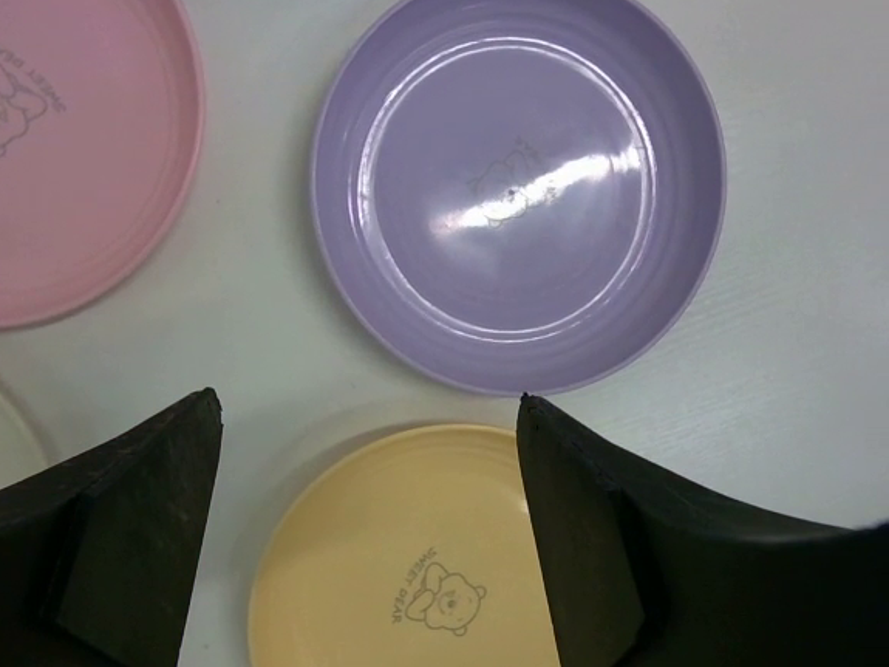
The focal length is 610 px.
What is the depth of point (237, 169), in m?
0.29
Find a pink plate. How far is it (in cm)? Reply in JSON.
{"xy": [51, 104], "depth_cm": 27.9}
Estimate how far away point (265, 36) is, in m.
0.29
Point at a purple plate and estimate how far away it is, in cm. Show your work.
Pixel: (520, 155)
Opposite edges: (313, 179), (724, 179)
Size in the image = 724 - 313 = 411 px
True size: about 20.0 cm
Distance from the camera = focal length * true size / size in the image = 610 * 20.0 / 411 = 29.7 cm
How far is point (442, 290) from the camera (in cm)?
30.4
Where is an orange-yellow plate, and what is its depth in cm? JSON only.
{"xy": [399, 595], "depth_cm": 31.5}
